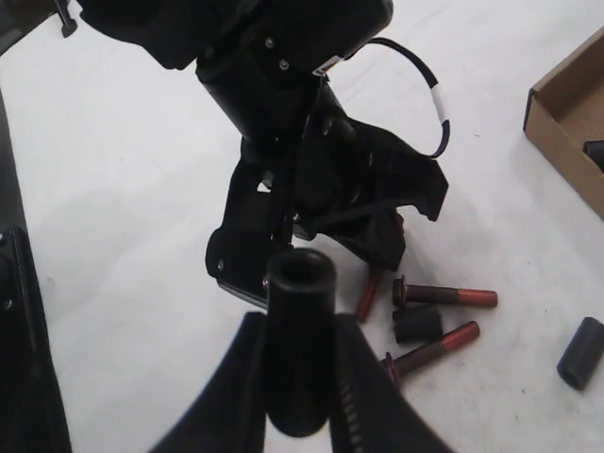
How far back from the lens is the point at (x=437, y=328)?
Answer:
30.1 centimetres
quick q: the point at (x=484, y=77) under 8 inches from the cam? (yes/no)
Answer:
No
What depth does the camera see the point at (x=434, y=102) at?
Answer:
39.7 centimetres
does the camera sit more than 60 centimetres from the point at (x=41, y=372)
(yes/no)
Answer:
No
